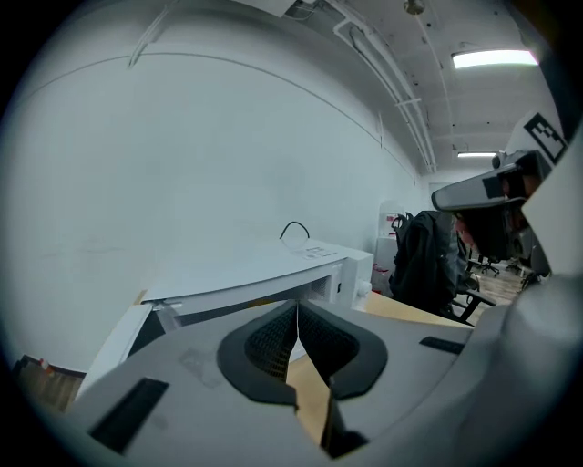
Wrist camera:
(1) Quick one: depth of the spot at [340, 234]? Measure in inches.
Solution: Close to 46.3 inches.
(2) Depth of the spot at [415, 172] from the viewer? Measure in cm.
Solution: About 275.0 centimeters.
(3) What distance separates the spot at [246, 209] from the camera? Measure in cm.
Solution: That's 70.7 centimeters.
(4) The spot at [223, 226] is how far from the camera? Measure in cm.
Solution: Around 65.2 centimeters.
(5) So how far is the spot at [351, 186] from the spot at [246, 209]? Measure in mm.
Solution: It's about 970 millimeters.
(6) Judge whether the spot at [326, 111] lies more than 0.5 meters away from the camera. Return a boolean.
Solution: true
